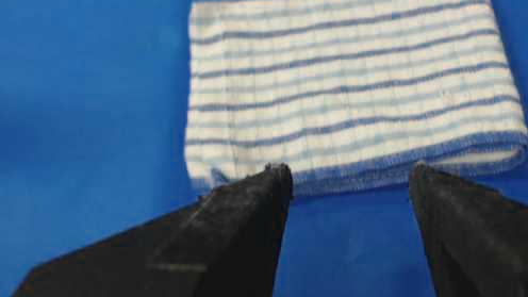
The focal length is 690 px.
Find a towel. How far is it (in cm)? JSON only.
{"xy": [348, 86], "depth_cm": 39.7}
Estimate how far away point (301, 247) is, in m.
0.35
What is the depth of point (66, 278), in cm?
9.3
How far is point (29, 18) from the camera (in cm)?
46.0
